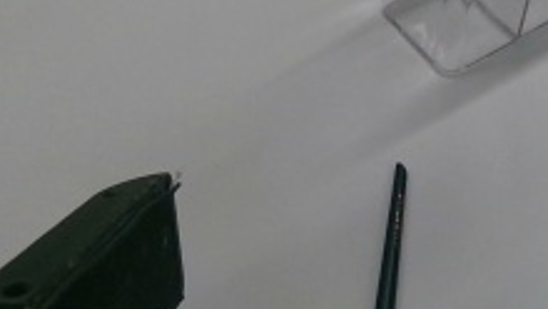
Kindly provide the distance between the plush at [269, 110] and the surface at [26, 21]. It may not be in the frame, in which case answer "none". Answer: none
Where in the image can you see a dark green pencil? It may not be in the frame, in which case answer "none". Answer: [384, 302]
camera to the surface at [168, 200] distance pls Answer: 92 millimeters
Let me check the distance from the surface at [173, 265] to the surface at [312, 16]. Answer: 216 millimeters
